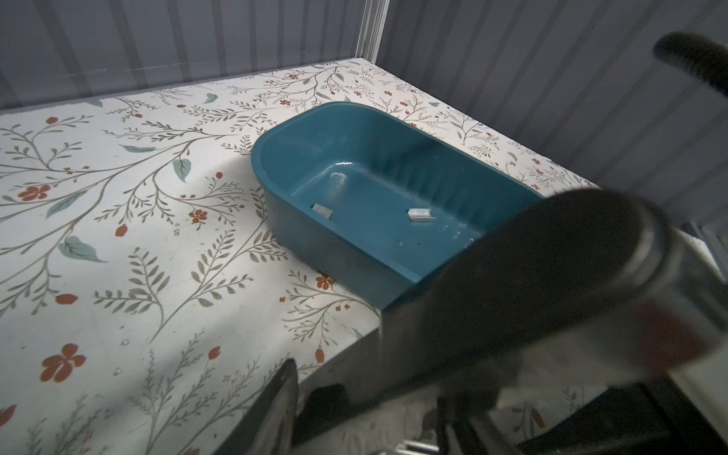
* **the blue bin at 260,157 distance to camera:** 17.1 cm
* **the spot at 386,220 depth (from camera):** 25.4 cm
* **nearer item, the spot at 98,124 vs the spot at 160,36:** the spot at 98,124
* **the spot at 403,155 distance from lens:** 26.8 cm
